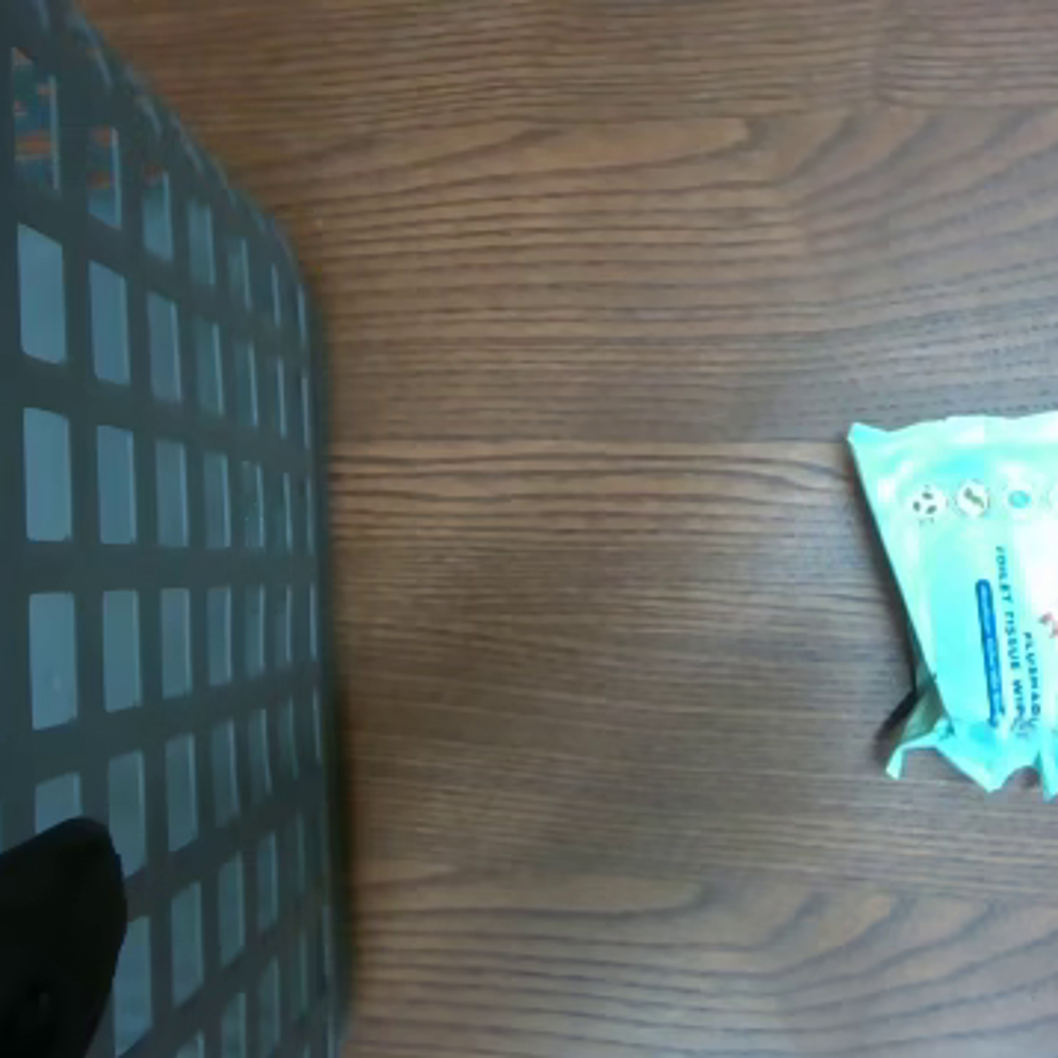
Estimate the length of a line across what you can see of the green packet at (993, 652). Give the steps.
Actual size ≈ 12.5 cm
Edges: (977, 419), (1002, 782)
Size in pixels = √((1002 - 977)² + (782 - 419)²) = 364 px
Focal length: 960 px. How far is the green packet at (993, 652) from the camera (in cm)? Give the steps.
Depth = focal length · actual size / size in pixels = 960 · 12.5 / 364 = 33.0 cm
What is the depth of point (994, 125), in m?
0.34
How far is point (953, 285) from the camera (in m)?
0.34
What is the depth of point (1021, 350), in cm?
34.1
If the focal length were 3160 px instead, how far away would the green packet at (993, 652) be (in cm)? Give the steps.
Depth = focal length · actual size / size in pixels = 3160 · 12.5 / 364 = 108.5 cm
